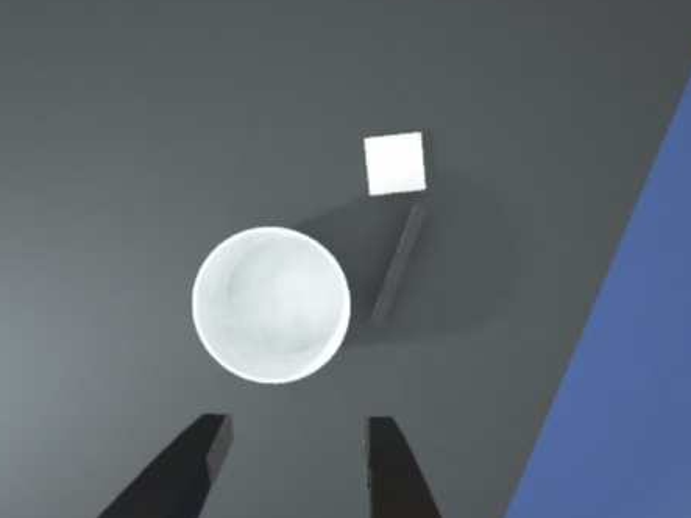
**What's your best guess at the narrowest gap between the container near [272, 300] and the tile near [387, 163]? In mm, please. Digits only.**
65

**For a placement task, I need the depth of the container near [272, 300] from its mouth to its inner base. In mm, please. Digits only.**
60

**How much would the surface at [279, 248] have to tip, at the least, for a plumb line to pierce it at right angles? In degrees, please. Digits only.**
0

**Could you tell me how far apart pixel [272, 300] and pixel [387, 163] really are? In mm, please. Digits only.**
165

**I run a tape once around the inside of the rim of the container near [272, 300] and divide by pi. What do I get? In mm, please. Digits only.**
118

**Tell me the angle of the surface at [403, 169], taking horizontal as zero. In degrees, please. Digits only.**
0

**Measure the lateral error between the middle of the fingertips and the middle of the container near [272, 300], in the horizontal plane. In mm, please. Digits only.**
51

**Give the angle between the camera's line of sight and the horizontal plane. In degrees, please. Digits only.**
87

